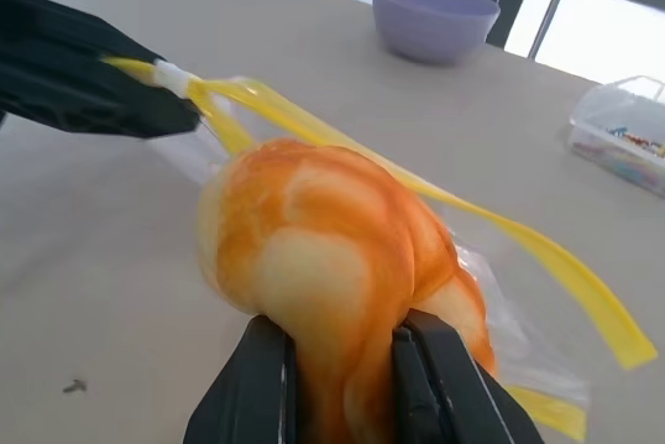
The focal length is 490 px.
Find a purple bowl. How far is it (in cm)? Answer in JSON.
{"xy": [404, 8], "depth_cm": 46.9}
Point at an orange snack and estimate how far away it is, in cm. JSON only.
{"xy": [314, 243], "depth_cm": 7.2}
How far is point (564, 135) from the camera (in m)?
0.422
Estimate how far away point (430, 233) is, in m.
0.097
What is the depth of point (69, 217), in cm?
26.2
